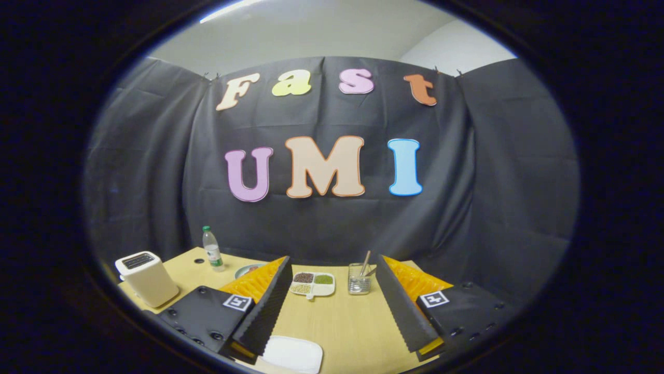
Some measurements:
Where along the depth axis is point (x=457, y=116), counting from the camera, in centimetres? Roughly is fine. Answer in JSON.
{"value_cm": 68}
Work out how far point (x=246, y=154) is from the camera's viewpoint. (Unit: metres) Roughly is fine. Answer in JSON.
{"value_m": 0.76}
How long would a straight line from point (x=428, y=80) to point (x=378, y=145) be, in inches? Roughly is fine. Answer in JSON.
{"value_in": 26}
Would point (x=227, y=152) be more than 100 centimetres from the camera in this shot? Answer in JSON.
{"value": false}
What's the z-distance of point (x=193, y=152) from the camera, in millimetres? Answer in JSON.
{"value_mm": 748}
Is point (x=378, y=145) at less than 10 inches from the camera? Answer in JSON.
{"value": false}
